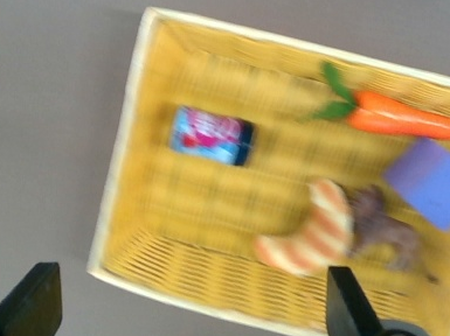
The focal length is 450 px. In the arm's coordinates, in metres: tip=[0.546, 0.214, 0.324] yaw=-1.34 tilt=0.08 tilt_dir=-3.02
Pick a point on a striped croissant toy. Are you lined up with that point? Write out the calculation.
Striped croissant toy: at (323, 238)
Going straight down, the gripper lands at: (216, 118)
Gap right in the picture ≈ 0.108 m
Gap up in the picture ≈ -0.133 m
Picture right, in the arm's axes = (cos(yaw), sin(yaw)) = (cos(-1.34), sin(-1.34)) = (0.229, -0.973)
Picture up, in the arm's axes = (-sin(yaw), cos(yaw)) = (0.973, 0.229)
Move = gap right · picture right + gap up · picture up = 0.108 · (0.229, -0.973) + (-0.133) · (0.973, 0.229) = (-0.105, -0.136) m
Target = tip + move = (0.546, 0.214) + (-0.105, -0.136) = (0.441, 0.078) m
Length of the move = √((-0.105)² + (-0.136)²) = 0.172 m
Lined up (within 0.02 m)? 0.172 ≥ 0.02, so no
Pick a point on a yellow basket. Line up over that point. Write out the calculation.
Yellow basket: at (182, 217)
Going straight down, the gripper lands at: (216, 118)
Gap right in the picture ≈ -0.041 m
Gap up in the picture ≈ -0.123 m
Picture right, in the arm's axes = (cos(yaw), sin(yaw)) = (cos(-1.34), sin(-1.34)) = (0.229, -0.973)
Picture up, in the arm's axes = (-sin(yaw), cos(yaw)) = (0.973, 0.229)
Move = gap right · picture right + gap up · picture up = -0.041 · (0.229, -0.973) + (-0.123) · (0.973, 0.229) = (-0.129, 0.012) m
Target = tip + move = (0.546, 0.214) + (-0.129, 0.012) = (0.417, 0.226) m
Length of the move = √((-0.129)² + 0.012²) = 0.130 m
Already lined up (within 0.02 m)? 0.130 ≥ 0.02, so no
